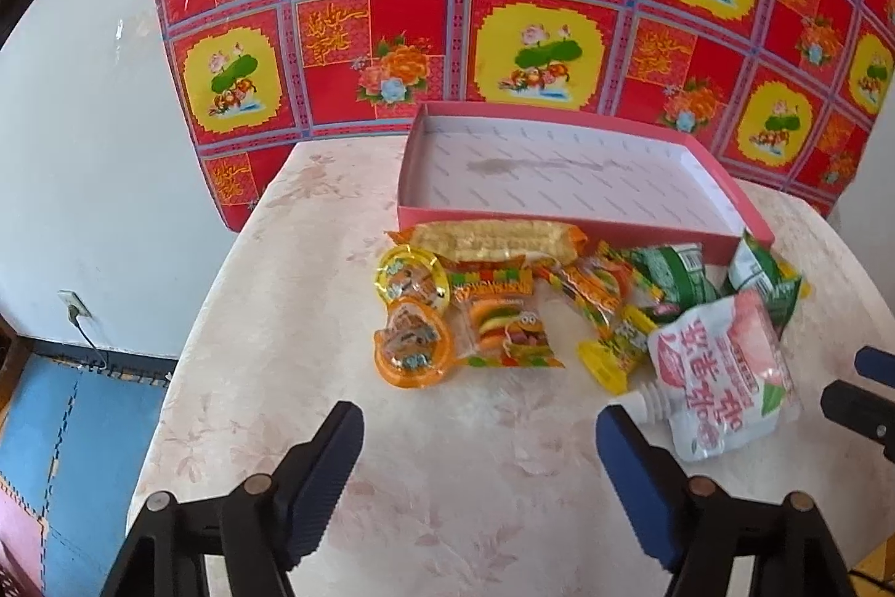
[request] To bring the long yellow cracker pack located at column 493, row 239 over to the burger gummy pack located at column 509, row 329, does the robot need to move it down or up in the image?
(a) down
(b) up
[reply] (a)
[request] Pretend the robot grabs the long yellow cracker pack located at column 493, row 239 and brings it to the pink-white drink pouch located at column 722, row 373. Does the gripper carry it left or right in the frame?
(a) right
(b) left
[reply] (a)
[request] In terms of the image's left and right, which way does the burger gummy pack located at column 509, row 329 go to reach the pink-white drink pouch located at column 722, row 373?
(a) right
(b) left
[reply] (a)
